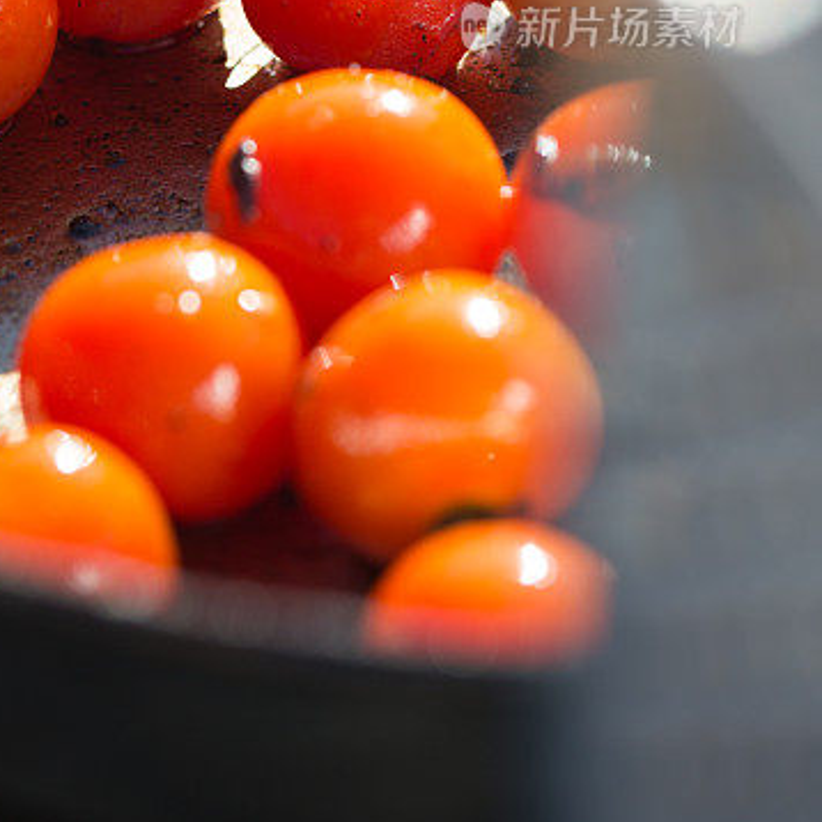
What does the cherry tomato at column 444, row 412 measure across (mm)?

26

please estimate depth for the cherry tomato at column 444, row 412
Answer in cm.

22.8

